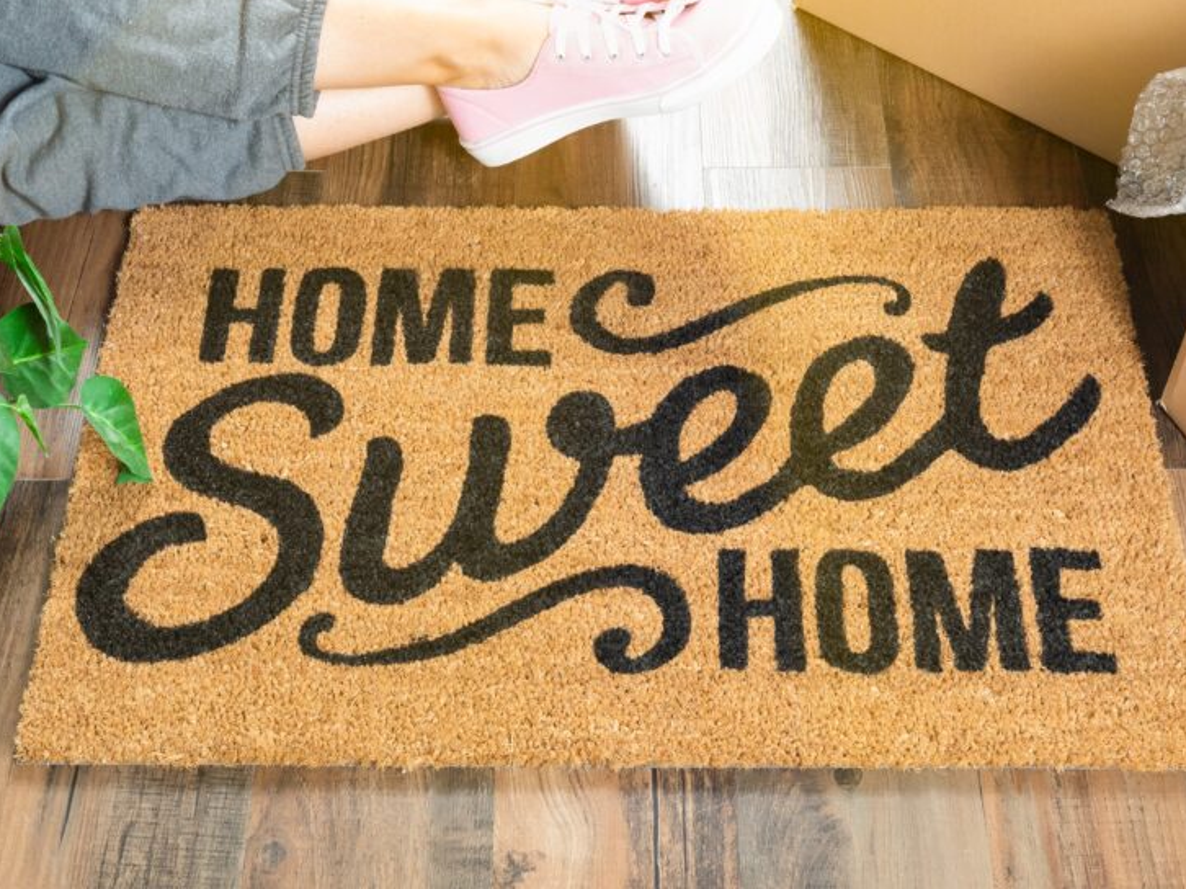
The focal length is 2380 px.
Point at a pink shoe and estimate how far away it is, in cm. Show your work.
Pixel: (616, 69)
Opposite edges: (454, 129), (776, 8)
Size in pixels = √((776 - 454)² + (129 - 8)²) = 344 px
Actual size ≈ 25.4 cm
Distance from the camera = focal length × actual size / size in pixels = 2380 × 25.4 / 344 = 175.7 cm
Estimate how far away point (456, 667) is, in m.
1.590
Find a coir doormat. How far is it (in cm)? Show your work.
Pixel: (621, 500)
Opposite edges: (69, 510), (1165, 492)
Size in pixels = √((1165 - 69)² + (510 - 492)²) = 1096 px
Actual size ≈ 76.1 cm
Distance from the camera = focal length × actual size / size in pixels = 2380 × 76.1 / 1096 = 165.3 cm
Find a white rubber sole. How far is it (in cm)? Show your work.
Pixel: (633, 105)
Opposite edges: (479, 159), (776, 38)
Size in pixels = √((776 - 479)² + (159 - 38)²) = 321 px
Actual size ≈ 24.0 cm
Distance from the camera = focal length × actual size / size in pixels = 2380 × 24.0 / 321 = 177.9 cm
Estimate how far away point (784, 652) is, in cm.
159.0
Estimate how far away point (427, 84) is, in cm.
177.7
